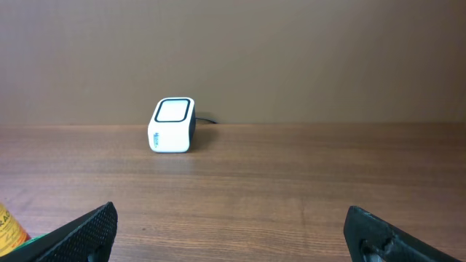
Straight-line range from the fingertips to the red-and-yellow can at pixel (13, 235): 30.4 centimeters.
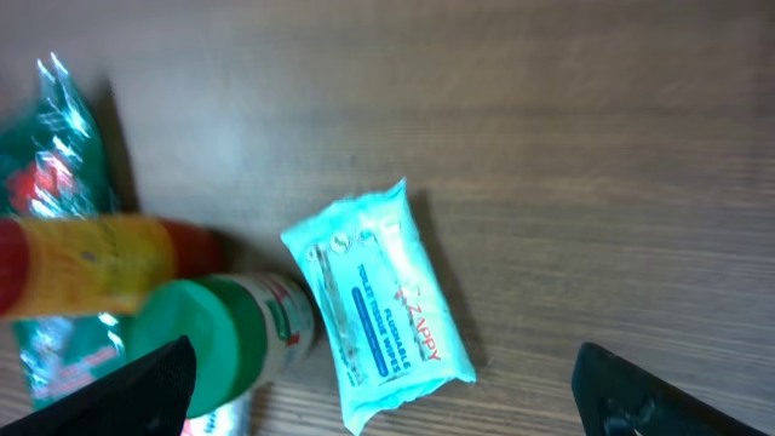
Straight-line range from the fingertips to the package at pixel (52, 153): 34.9 centimeters.
